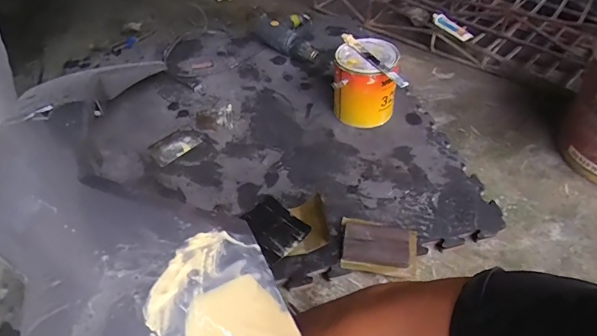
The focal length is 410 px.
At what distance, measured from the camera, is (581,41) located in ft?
4.40

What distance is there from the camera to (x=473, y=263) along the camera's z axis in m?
0.83

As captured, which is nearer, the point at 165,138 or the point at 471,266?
the point at 471,266

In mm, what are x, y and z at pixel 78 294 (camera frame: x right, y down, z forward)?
(-199, 114, 374)

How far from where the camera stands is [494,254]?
829mm

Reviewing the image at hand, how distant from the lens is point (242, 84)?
1.26m

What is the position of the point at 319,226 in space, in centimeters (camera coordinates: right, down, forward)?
(4.2, 11.7, 82.8)

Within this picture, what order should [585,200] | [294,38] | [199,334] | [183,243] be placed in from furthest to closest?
[294,38]
[585,200]
[183,243]
[199,334]

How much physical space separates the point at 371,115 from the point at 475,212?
34.3cm

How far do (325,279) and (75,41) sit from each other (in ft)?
4.57

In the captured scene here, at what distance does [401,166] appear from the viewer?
38.20 inches

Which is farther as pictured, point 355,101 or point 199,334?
point 355,101

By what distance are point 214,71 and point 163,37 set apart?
14.10 inches

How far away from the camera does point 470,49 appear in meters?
1.29

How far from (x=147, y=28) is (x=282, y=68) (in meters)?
0.67

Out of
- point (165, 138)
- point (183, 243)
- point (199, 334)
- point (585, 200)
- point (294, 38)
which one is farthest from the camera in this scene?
point (294, 38)

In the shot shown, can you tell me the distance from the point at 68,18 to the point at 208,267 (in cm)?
171.7

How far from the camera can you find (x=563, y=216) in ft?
2.95

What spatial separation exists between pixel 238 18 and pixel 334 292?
1112 millimetres

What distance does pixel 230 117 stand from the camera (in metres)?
1.15

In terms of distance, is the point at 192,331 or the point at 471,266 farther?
the point at 471,266

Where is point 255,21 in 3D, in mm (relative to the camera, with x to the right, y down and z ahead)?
(-162, -559, 1577)

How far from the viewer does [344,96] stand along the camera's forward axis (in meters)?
1.03
